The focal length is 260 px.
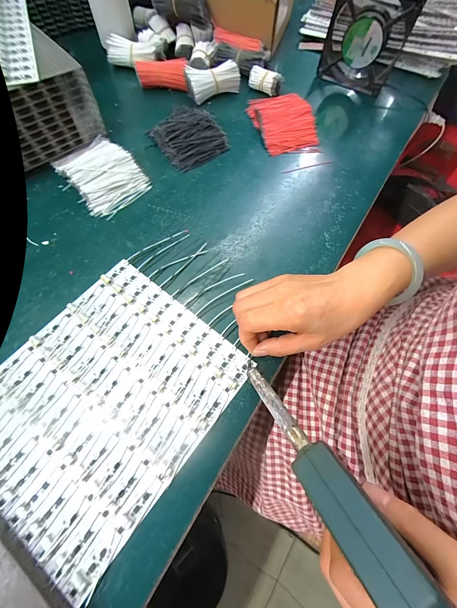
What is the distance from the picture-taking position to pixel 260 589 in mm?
743

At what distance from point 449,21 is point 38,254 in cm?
84.7

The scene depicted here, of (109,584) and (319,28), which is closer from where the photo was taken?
(109,584)

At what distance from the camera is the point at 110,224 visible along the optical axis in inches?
13.15

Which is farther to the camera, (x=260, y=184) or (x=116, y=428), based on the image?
(x=260, y=184)

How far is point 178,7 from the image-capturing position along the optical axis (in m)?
0.444

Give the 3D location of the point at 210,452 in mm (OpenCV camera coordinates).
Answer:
(-16, 135, 236)

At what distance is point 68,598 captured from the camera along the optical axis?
0.191 meters

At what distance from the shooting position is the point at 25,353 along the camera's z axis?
0.849 ft

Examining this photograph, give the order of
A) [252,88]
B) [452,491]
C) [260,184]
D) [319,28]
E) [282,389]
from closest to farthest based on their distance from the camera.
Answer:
[452,491] → [282,389] → [260,184] → [252,88] → [319,28]

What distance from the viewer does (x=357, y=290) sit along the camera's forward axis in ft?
0.752

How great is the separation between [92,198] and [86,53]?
0.406m

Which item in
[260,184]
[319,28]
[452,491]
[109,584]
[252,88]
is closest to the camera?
[452,491]

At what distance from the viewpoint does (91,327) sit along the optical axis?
0.892 ft

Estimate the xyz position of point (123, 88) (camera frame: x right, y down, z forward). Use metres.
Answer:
(-0.187, -0.386, 0.466)

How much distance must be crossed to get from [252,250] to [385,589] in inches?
11.39

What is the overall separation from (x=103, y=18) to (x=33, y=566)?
758mm

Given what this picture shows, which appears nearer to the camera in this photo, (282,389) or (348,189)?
(282,389)

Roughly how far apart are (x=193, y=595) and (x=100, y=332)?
0.680 metres

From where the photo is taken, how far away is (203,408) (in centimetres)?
24.9

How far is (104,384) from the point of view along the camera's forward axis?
0.252 meters

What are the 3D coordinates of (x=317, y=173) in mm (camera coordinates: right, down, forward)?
(131, -192, 383)

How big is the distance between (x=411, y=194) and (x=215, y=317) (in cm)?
55.4
